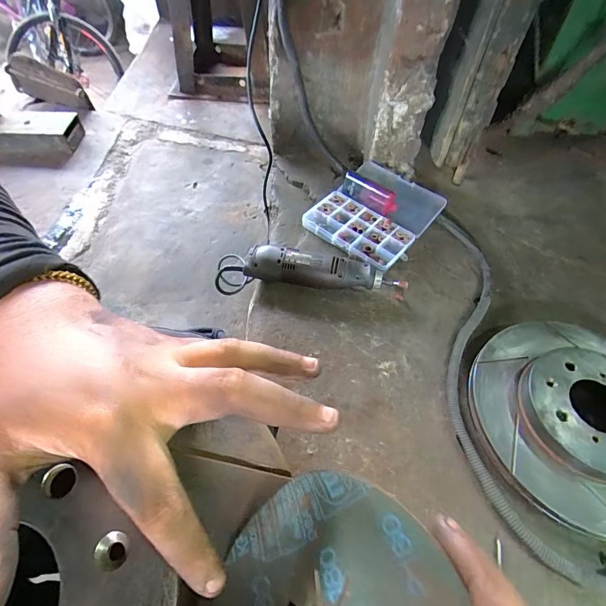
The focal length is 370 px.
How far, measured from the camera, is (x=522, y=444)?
41.2 centimetres

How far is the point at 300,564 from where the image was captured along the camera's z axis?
15.0cm

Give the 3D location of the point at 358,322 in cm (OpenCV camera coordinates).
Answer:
(7.8, 2.8, 52.1)

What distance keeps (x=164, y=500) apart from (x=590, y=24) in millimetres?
826

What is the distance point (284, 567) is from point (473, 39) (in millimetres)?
678

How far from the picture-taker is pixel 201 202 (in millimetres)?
1005

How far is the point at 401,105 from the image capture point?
0.62 m

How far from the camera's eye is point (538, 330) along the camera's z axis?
1.642 feet

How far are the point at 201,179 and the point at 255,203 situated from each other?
210mm

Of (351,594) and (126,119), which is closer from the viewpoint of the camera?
(351,594)

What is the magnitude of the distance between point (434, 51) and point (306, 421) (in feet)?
2.04

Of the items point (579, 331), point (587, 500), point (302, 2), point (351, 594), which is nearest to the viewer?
point (351, 594)

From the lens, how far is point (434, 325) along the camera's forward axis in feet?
1.72

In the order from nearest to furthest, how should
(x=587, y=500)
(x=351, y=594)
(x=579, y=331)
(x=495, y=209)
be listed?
(x=351, y=594)
(x=587, y=500)
(x=579, y=331)
(x=495, y=209)

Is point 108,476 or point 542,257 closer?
point 108,476

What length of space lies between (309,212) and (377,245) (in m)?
0.13

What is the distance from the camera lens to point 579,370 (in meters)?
0.43

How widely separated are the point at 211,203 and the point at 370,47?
554 millimetres

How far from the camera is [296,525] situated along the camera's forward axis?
0.16 metres

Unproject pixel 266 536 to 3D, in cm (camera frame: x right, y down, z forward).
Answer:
(-1.6, 10.4, 16.3)

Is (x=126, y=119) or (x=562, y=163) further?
(x=126, y=119)

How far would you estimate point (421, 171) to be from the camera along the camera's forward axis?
2.399ft

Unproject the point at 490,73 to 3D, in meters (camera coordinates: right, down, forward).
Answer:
(0.277, -0.339, 0.539)
